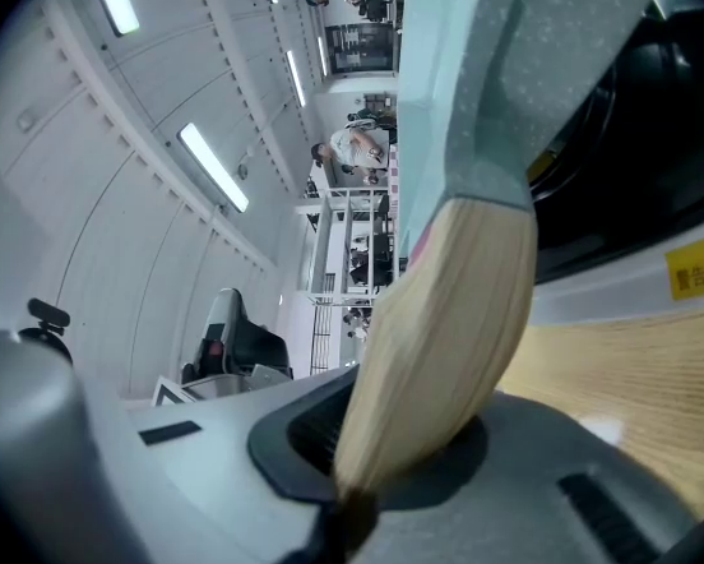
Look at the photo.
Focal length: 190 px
(1) Identify the one closer to the camera: the spot at [276, 175] or the spot at [244, 186]. Reply in plain English.
Solution: For the spot at [276, 175] versus the spot at [244, 186], closer to the camera is the spot at [244, 186].
(2) Estimate how far from the lens the spot at [208, 303] is. Measure in m. Reply in plain English.
Solution: Along the camera's viewing axis, the spot at [208, 303] is 2.21 metres out.
(3) I want to know how far the spot at [272, 146] is from the spot at [276, 175]. Measure in m. Reply in plain English.
Solution: The 3D distance between the spot at [272, 146] and the spot at [276, 175] comes to 0.63 metres.
(4) What distance is there between the spot at [208, 303] and the spot at [244, 186]? Measure in m. Reply in plain English.
Solution: The distance of the spot at [208, 303] from the spot at [244, 186] is about 1.86 metres.
(5) Of the spot at [300, 186] and the spot at [272, 146], which lies nearer to the camera? Reply in plain English.
Solution: Of the spot at [300, 186] and the spot at [272, 146], the shallower in depth is the spot at [272, 146].
